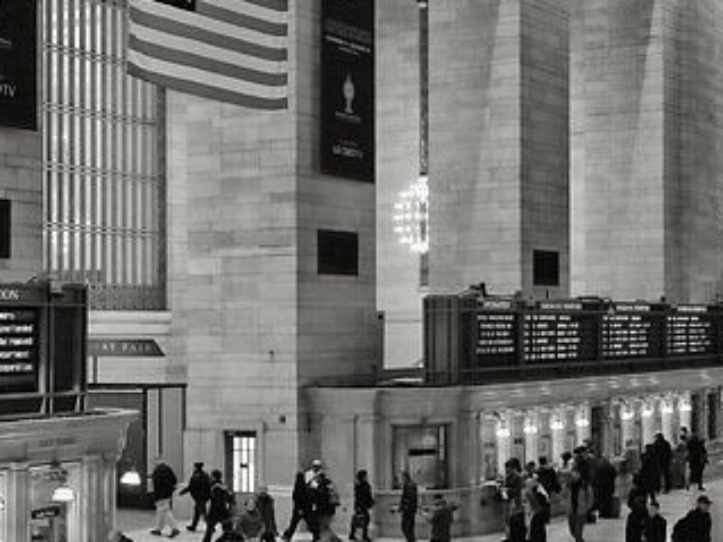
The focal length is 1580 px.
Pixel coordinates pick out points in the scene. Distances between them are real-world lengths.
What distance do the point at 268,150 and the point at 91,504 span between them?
8.70 m

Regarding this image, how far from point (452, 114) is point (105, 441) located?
55.5 ft

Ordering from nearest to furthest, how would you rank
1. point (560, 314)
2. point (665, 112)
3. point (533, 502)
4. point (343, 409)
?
point (533, 502), point (343, 409), point (560, 314), point (665, 112)

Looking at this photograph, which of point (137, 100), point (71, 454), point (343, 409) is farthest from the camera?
point (137, 100)

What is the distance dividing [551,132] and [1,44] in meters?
16.9

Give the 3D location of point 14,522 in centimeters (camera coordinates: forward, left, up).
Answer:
(1584, 347, -252)

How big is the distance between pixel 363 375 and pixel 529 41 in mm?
9534

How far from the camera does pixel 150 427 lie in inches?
1056

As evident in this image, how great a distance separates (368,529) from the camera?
23.2 metres

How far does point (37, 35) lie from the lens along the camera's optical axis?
18754 millimetres

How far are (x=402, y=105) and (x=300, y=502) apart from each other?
20486 mm

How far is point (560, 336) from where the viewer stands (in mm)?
28733

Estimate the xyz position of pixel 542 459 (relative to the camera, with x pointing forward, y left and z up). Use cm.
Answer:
(2534, -290, -301)

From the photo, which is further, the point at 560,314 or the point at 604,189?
the point at 604,189

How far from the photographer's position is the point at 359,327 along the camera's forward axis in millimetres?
25712

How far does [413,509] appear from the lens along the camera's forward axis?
22252mm

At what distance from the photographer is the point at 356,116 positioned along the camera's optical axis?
83.5ft

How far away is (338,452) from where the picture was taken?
2405cm

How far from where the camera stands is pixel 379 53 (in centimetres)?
4096

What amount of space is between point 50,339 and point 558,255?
58.7ft

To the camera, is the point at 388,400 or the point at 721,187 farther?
the point at 721,187

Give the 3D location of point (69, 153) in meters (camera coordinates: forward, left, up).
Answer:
(32.51, 6.02, 2.43)

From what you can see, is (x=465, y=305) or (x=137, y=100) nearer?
(x=465, y=305)
